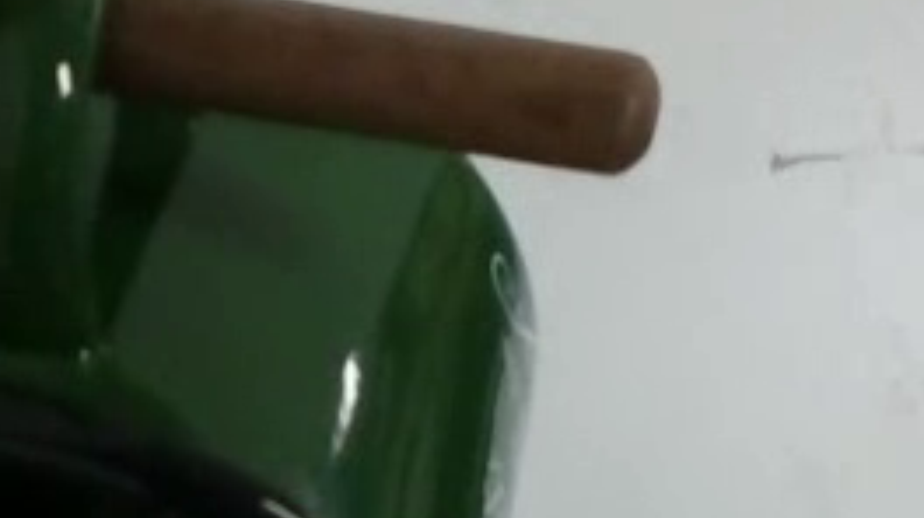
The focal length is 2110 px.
1. Let me know the depth of the peg. Report lengths in cm.
17.0 cm
